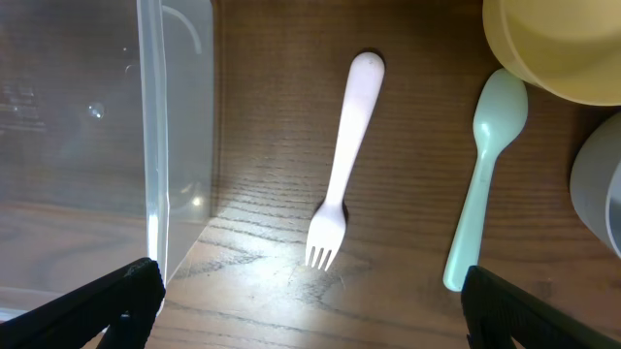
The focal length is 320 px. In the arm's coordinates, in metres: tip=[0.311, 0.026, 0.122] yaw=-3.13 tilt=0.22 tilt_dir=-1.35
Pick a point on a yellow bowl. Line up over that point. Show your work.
Yellow bowl: at (562, 48)
Going straight down, the gripper lands at: (317, 181)
Error right in the picture ≈ 0.152 m
Error up in the picture ≈ 0.089 m
Picture right, in the arm's axes = (cos(yaw), sin(yaw)) = (cos(-3.13), sin(-3.13)) = (-1.000, -0.012)
Picture up, in the arm's axes = (-sin(yaw), cos(yaw)) = (0.012, -1.000)
Move = error right · picture right + error up · picture up = 0.152 · (-1.000, -0.012) + 0.089 · (0.012, -1.000) = (-0.151, -0.091) m
New position = tip + move = (0.311, 0.026) + (-0.151, -0.091) = (0.160, -0.065) m
Length of the move = √((-0.151)² + (-0.091)²) = 0.176 m
Lined up before the move (within 0.02 m)? 0.176 ≥ 0.02, so no
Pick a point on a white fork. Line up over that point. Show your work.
White fork: at (339, 166)
Going straight down, the gripper lands at: (317, 181)
Error right in the picture ≈ 0.015 m
Error up in the picture ≈ 0.013 m
Picture right, in the arm's axes = (cos(yaw), sin(yaw)) = (cos(-3.13), sin(-3.13)) = (-1.000, -0.012)
Picture up, in the arm's axes = (-sin(yaw), cos(yaw)) = (0.012, -1.000)
Move = error right · picture right + error up · picture up = 0.015 · (-1.000, -0.012) + 0.013 · (0.012, -1.000) = (-0.015, -0.013) m
New position = tip + move = (0.311, 0.026) + (-0.015, -0.013) = (0.296, 0.013) m
Length of the move = √((-0.015)² + (-0.013)²) = 0.01985 m
Lined up before the move (within 0.02 m)? 0.01985 < 0.02, so yes
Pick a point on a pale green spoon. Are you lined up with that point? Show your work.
Pale green spoon: at (485, 174)
Going straight down, the gripper lands at: (317, 181)
Error right in the picture ≈ 0.115 m
Error up in the picture ≈ 0.009 m
Picture right, in the arm's axes = (cos(yaw), sin(yaw)) = (cos(-3.13), sin(-3.13)) = (-1.000, -0.012)
Picture up, in the arm's axes = (-sin(yaw), cos(yaw)) = (0.012, -1.000)
Move = error right · picture right + error up · picture up = 0.115 · (-1.000, -0.012) + 0.009 · (0.012, -1.000) = (-0.115, -0.010) m
New position = tip + move = (0.311, 0.026) + (-0.115, -0.010) = (0.196, 0.016) m
Length of the move = √((-0.115)² + (-0.010)²) = 0.115 m
Lined up (within 0.02 m)? 0.115 ≥ 0.02, so no
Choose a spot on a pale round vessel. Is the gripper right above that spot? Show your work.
Pale round vessel: at (600, 194)
Going straight down, the gripper lands at: (317, 181)
Error right in the picture ≈ 0.160 m
Error up in the picture ≈ 0.006 m (measured parallel to the ground, though from here the point appears below the landing spot)
Picture right, in the arm's axes = (cos(yaw), sin(yaw)) = (cos(-3.13), sin(-3.13)) = (-1.000, -0.012)
Picture up, in the arm's axes = (-sin(yaw), cos(yaw)) = (0.012, -1.000)
Move = error right · picture right + error up · picture up = 0.160 · (-1.000, -0.012) + 0.006 · (0.012, -1.000) = (-0.160, -0.008) m
New position = tip + move = (0.311, 0.026) + (-0.160, -0.008) = (0.151, 0.018) m
Length of the move = √((-0.160)² + (-0.008)²) = 0.160 m
Lined up (within 0.02 m)? 0.160 ≥ 0.02, so no
